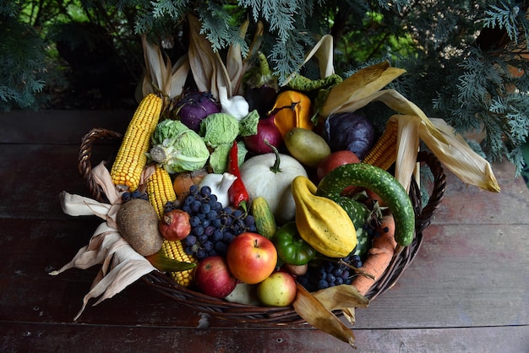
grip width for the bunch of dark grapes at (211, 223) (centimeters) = 10.9
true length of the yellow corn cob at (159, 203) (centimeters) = 19.3
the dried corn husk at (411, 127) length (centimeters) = 29.7
